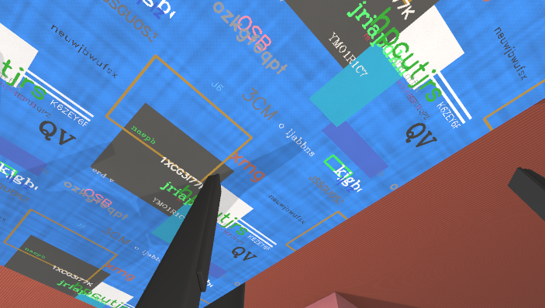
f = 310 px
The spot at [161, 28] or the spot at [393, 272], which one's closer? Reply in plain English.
Pretty sure it's the spot at [161, 28].

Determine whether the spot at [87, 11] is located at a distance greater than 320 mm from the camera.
no

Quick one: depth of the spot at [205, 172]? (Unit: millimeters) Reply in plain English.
201 mm or so.

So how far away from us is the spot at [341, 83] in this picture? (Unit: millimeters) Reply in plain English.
About 170 mm from the camera.

